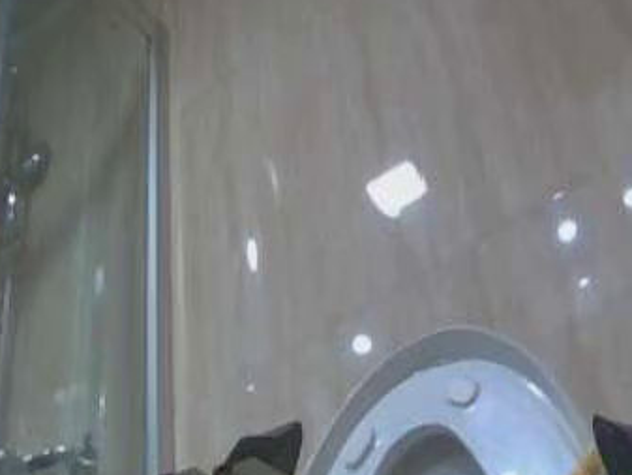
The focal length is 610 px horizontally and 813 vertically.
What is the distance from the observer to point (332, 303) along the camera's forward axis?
1.135m

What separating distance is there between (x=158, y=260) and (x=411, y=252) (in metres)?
0.595

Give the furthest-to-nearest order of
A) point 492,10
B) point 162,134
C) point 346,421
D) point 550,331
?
point 162,134, point 492,10, point 550,331, point 346,421

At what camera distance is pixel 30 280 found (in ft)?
3.782

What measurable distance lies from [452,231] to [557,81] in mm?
274

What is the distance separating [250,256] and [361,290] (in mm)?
279

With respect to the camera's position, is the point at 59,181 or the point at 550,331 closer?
the point at 550,331

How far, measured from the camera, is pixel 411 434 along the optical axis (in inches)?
24.54

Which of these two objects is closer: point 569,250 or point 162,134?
point 569,250

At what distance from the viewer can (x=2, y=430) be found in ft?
3.308

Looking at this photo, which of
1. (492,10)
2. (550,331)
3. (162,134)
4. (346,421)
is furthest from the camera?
(162,134)

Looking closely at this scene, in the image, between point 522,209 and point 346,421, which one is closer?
point 346,421

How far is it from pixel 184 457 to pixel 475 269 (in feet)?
2.014

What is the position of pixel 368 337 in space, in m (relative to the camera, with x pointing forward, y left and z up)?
(1.066, -0.098, -0.131)

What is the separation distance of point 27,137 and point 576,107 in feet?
3.314

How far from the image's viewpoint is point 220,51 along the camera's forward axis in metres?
1.572

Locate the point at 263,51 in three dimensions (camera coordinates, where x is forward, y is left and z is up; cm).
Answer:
(148.4, 11.1, 32.6)

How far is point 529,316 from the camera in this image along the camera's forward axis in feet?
2.939

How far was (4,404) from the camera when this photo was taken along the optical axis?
1.025 m

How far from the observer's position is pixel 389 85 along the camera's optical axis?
4.063ft

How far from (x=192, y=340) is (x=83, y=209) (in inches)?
11.40

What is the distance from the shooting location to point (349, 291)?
112.2cm

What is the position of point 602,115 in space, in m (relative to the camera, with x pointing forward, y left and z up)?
(0.951, -0.481, 0.154)
